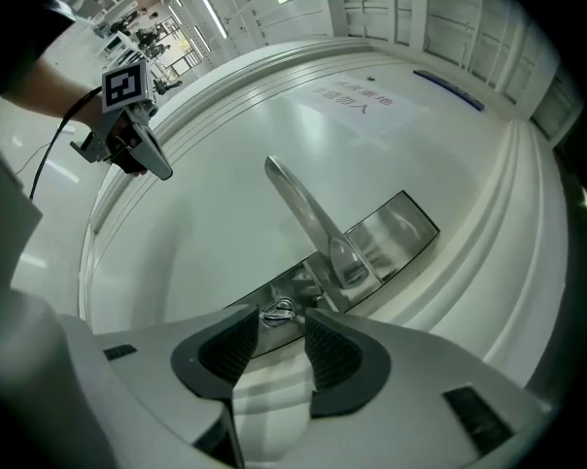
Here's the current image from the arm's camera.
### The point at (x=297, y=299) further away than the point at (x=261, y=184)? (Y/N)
N

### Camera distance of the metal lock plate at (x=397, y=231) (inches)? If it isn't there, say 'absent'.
5.9 in

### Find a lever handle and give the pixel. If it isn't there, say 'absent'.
(x=302, y=208)

